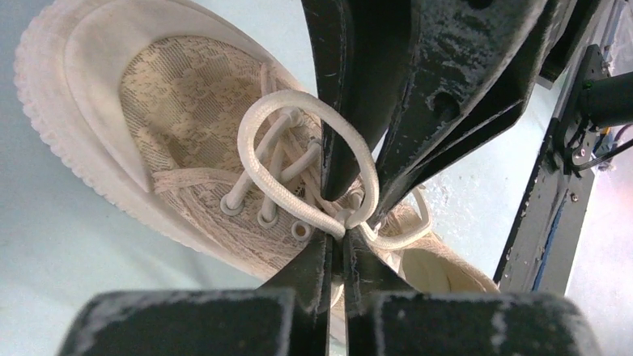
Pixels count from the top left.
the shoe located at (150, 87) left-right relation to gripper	Left.
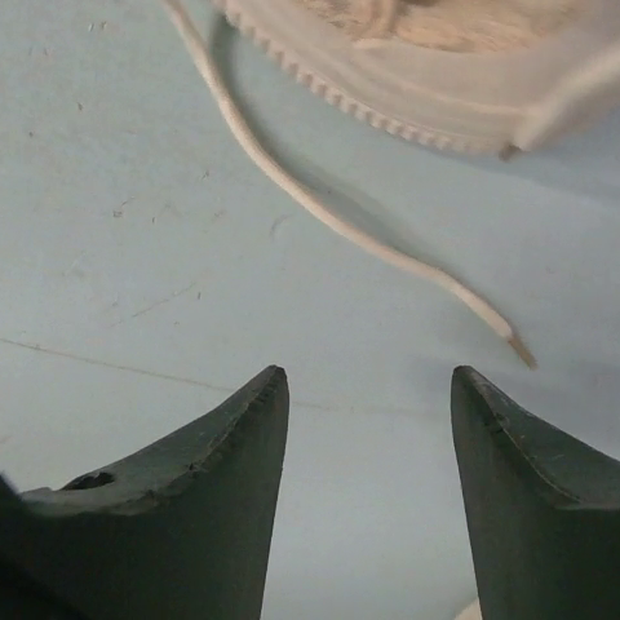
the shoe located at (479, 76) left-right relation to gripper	Right.
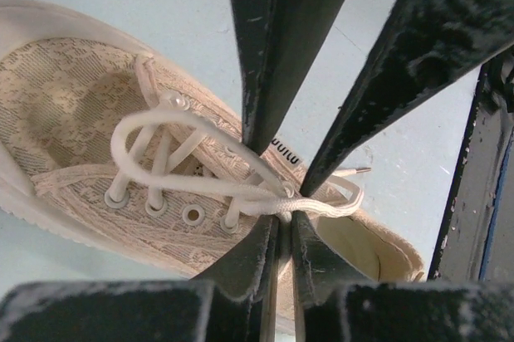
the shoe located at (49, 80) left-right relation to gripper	Left.
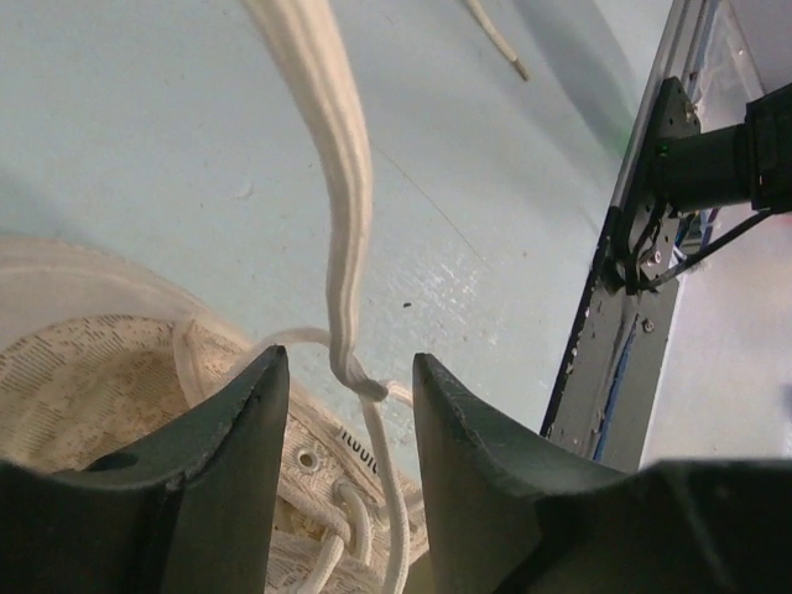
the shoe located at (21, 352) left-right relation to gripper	Left.
